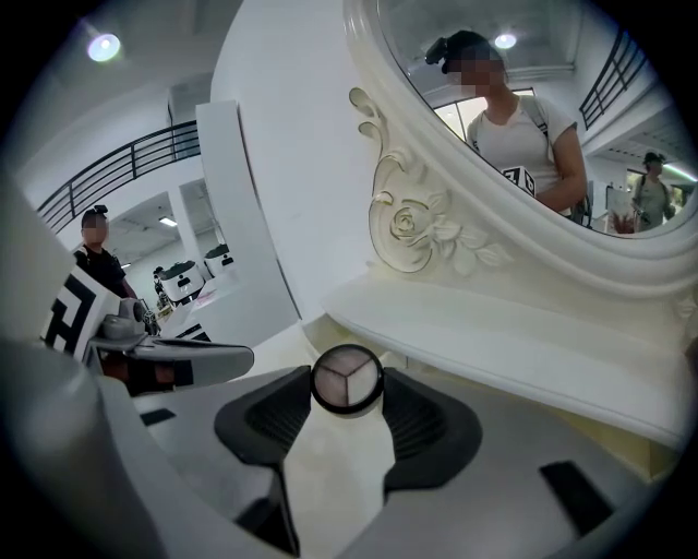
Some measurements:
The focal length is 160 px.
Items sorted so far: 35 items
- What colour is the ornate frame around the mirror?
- Creamy white
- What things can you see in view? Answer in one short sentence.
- I can see a round compact between gripper jaws, an ornate mirror, a white shelf, a few people, a balcony railing and ceiling lights.
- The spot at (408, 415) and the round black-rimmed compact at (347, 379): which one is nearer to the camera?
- The spot at (408, 415).
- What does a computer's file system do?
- It organises how files are stored on a drive and found again.
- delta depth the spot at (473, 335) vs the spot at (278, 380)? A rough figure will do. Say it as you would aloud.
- Six centimetres.
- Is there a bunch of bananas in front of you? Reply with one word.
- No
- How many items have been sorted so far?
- 35 items
